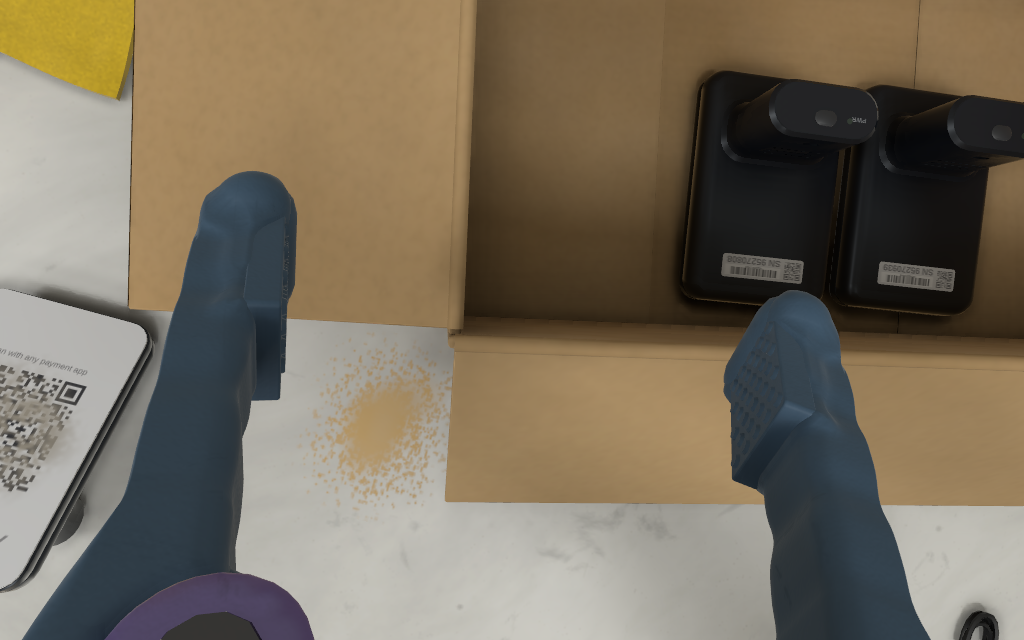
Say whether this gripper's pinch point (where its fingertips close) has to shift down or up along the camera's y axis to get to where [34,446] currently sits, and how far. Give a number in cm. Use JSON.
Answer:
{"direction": "down", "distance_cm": 7.0}

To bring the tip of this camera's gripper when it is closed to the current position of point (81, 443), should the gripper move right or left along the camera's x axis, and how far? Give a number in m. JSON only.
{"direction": "left", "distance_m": 0.221}

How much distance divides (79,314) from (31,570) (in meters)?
0.130

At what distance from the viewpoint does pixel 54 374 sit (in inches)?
12.29

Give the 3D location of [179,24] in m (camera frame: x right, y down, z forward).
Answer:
(-0.114, -0.101, 0.206)

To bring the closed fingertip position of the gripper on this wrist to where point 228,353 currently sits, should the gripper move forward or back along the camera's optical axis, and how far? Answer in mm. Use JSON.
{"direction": "back", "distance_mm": 51}

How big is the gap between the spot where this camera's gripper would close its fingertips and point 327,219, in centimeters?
8.8

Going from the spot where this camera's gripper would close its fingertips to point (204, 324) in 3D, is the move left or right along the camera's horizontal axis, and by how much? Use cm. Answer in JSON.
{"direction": "left", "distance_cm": 4.9}

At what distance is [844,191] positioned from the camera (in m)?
0.384

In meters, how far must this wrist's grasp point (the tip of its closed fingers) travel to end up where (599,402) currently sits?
0.082

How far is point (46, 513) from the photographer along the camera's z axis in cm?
28.6

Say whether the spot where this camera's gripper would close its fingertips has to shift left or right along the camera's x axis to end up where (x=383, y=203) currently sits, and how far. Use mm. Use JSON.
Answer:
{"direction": "left", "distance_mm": 44}

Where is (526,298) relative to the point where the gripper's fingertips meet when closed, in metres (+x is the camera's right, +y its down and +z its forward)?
(0.005, -0.006, 0.235)

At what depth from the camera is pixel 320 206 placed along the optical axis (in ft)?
0.631

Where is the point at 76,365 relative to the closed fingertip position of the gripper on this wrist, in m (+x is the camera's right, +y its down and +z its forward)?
(-0.234, 0.032, 0.182)

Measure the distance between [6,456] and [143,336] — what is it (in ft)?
0.268

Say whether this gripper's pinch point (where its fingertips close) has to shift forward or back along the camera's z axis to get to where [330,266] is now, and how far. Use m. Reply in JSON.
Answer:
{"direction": "forward", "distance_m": 0.056}

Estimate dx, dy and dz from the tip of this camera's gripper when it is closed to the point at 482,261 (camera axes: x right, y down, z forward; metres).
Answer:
(-0.022, -0.028, 0.231)

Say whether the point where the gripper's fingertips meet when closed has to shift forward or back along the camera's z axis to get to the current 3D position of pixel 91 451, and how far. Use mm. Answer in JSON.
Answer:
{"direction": "forward", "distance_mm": 168}

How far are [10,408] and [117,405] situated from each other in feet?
0.152
